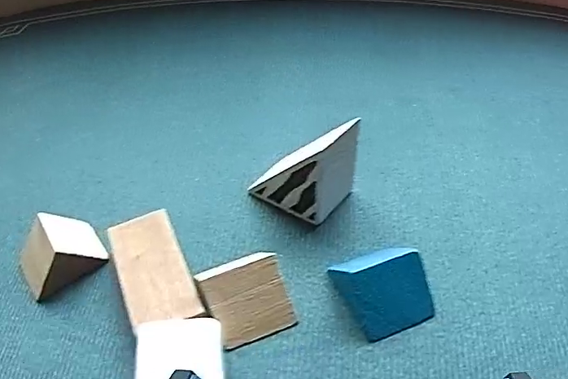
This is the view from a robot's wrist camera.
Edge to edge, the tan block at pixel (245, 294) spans 1.2 in.
